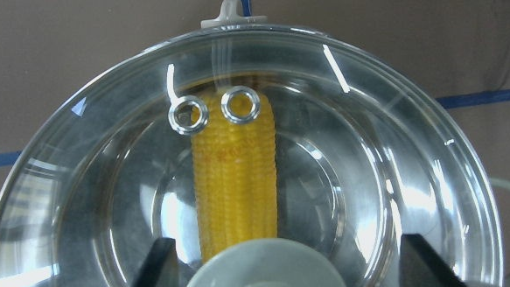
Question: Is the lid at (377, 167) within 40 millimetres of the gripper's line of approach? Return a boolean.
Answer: False

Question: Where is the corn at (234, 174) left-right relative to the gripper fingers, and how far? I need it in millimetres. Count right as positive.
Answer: -24

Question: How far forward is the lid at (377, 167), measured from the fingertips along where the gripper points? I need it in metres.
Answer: 0.101

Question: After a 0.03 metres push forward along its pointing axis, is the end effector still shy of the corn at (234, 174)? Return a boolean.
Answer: True

